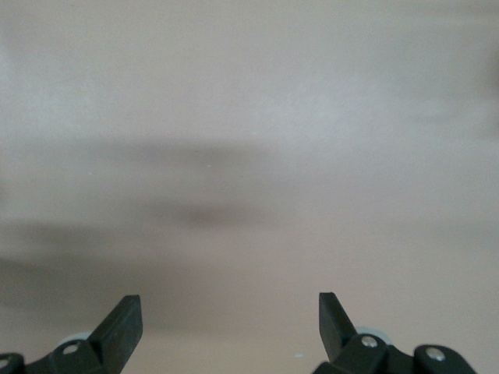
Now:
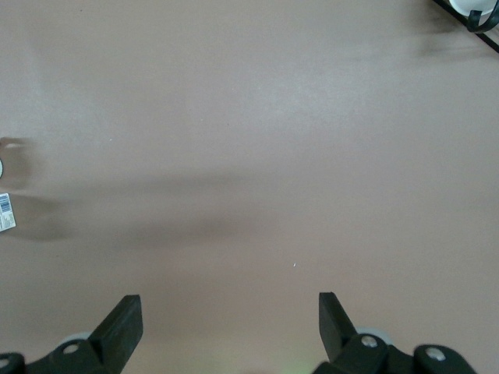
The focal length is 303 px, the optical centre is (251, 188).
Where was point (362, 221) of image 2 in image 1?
[390, 317]
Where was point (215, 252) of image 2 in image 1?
[201, 328]
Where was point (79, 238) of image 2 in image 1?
[33, 288]
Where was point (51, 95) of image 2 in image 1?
[18, 108]
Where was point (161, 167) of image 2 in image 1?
[147, 218]
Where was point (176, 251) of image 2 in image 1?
[153, 320]
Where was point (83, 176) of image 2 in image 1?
[47, 214]
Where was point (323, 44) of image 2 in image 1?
[377, 94]
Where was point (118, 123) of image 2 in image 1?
[100, 155]
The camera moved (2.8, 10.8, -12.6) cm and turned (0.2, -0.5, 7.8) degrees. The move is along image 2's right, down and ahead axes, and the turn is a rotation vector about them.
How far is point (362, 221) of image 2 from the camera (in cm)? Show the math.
In image 1: (390, 317)
Lens distortion: small
Corrected for the turn = (390, 317) rotated by (-0.2, 0.5, -7.8) degrees = (410, 298)
Shift in y = 298 - 221 = 77 px
Pixels from centre = 298 - 188 = 110 px
Depth = (focal length · move down - pixels from centre · move ahead) / shift = (303 · 10.8 - 110 · (-12.6)) / 77 = (3272.4 - (-1386)) / 77 = 4658.4 / 77 = 60.5 cm
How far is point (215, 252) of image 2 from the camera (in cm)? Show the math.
In image 1: (201, 328)
Lens distortion: small
Corrected for the turn = (201, 328) rotated by (-0.2, 0.5, -7.8) degrees = (223, 334)
Shift in y = 334 - 252 = 82 px
Pixels from centre = 334 - 188 = 146 px
Depth = (focal length · move down - pixels from centre · move ahead) / shift = (303 · 10.8 - 146 · (-12.6)) / 82 = (3272.4 - (-1839.6)) / 82 = 5112 / 82 = 62.3 cm
